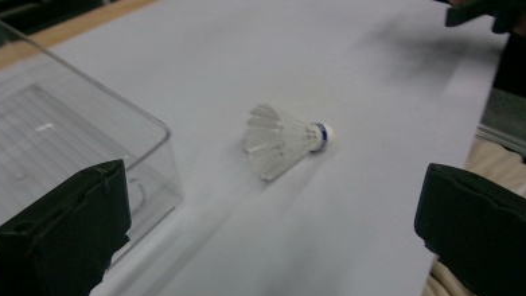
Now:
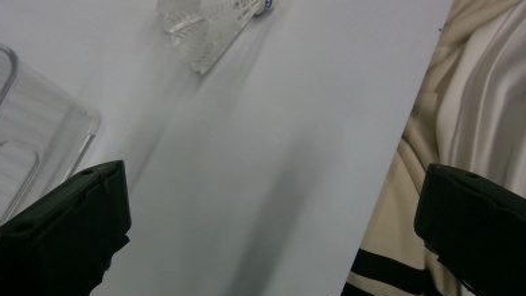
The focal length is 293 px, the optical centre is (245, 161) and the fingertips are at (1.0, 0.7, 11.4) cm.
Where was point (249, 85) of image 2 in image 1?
[302, 196]
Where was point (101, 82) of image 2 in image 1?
[191, 173]
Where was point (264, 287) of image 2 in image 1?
out of view
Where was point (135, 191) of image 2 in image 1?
[193, 259]
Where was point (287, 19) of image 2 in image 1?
[335, 158]
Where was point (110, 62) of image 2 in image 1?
[201, 162]
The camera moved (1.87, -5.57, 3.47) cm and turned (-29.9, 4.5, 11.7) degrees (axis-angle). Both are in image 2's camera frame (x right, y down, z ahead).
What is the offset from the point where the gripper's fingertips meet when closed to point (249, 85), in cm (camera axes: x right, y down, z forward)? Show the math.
In image 1: (302, 196)
Lens distortion: small
With the camera's turn undone = (302, 196) rotated by (29.9, -4.5, -11.7) degrees = (272, 26)
Disparity in y = 26 - 85 = -59 px
Pixels from centre = 26 - 161 = -135 px
Depth = (focal length × move down - pixels from centre × move ahead) / disparity = (293 × (-5.57) - (-135) × 3.47) / (-59) = (-1632.01 - (-468.45)) / (-59) = -1163.56 / (-59) = 19.7 cm
Right of the camera = (x - centre x) × depth / focal length = (249 - 245) × 19.7 / 293 = 0.3 cm
Down from the camera = (y - centre y) × depth / focal length = (85 - 161) × 19.7 / 293 = -5.1 cm
Offset = (right, down, depth) - fingertips = (0.3, -5.1, 19.7) - (1.0, 0.7, 11.4) = (-0.7, -5.8, 8.3) cm
Would closing now pinch that exact spot? no
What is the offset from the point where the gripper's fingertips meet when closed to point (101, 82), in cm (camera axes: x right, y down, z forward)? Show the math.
In image 1: (191, 173)
Lens distortion: small
With the camera's turn undone = (191, 173) rotated by (29.9, -4.5, -11.7) degrees = (145, 24)
Disparity in y = 24 - 82 = -58 px
Pixels from centre = 24 - 161 = -137 px
Depth = (focal length × move down - pixels from centre × move ahead) / disparity = (293 × (-5.57) - (-137) × 3.47) / (-58) = (-1632.01 - (-475.39)) / (-58) = -1156.62 / (-58) = 19.9 cm
Right of the camera = (x - centre x) × depth / focal length = (101 - 245) × 19.9 / 293 = -9.8 cm
Down from the camera = (y - centre y) × depth / focal length = (82 - 161) × 19.9 / 293 = -5.4 cm
Offset = (right, down, depth) - fingertips = (-9.8, -5.4, 19.9) - (1.0, 0.7, 11.4) = (-10.8, -6.1, 8.5) cm
Would closing now pinch that exact spot? no
